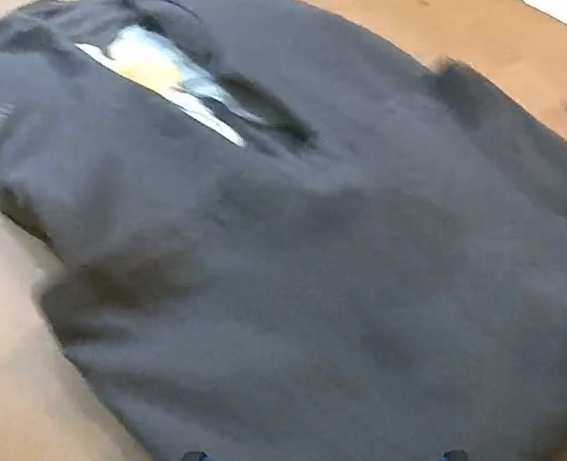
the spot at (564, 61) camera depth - 16.5 in
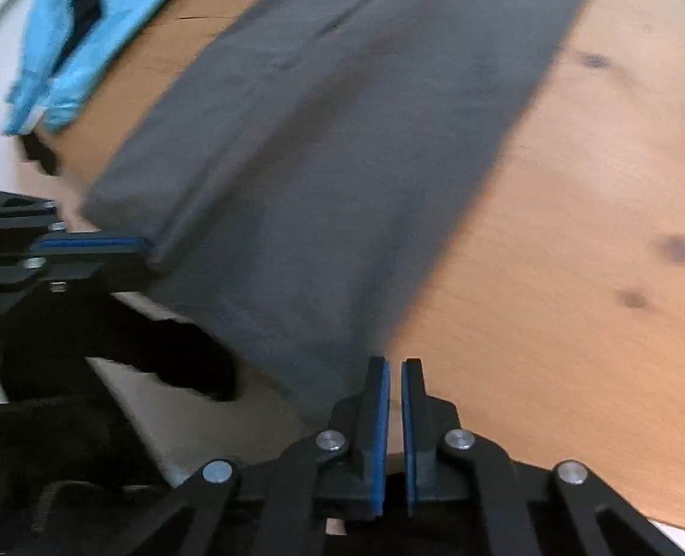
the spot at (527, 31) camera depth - 8.2 in
